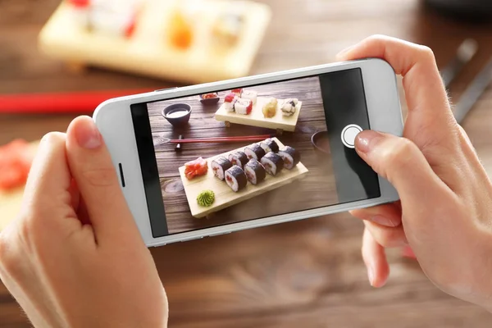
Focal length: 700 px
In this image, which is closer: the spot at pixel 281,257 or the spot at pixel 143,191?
spot at pixel 143,191
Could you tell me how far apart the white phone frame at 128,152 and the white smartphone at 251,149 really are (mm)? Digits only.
59
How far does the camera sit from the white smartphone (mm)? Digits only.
334
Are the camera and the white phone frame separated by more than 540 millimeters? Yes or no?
no
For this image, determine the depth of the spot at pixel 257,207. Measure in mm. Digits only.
328
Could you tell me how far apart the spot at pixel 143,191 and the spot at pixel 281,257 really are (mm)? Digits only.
99
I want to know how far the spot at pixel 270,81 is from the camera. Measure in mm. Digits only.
327
